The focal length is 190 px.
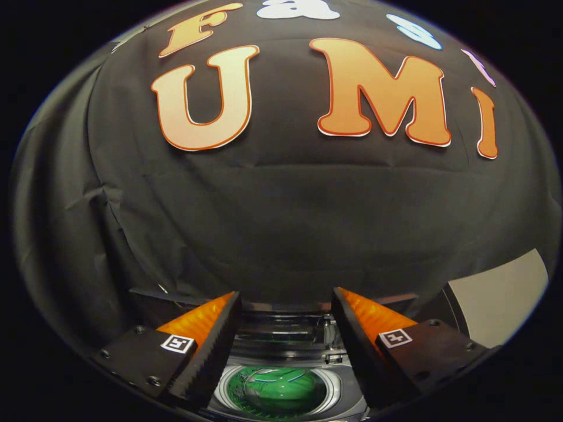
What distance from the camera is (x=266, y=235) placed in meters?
0.544

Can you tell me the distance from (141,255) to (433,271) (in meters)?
1.140

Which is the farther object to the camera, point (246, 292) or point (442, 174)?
point (246, 292)

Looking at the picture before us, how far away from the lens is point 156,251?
588 mm

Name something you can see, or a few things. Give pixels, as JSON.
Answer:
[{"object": "washing machine", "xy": [285, 363]}]

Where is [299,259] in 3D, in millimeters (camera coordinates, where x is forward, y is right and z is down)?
(578, 56, 177)

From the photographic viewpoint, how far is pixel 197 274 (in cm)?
70.7

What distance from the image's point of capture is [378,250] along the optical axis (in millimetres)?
522

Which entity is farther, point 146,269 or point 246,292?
point 246,292

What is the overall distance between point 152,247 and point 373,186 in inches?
29.75

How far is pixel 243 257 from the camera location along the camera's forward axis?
609 millimetres

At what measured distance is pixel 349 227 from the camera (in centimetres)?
49.2

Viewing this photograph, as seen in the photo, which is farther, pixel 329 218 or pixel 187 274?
pixel 187 274

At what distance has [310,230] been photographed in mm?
513

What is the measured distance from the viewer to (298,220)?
1.643 feet

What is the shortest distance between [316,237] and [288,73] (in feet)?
1.599

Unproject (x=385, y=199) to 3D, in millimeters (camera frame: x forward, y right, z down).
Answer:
(437, 267, -35)

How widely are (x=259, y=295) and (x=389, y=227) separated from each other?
0.585m
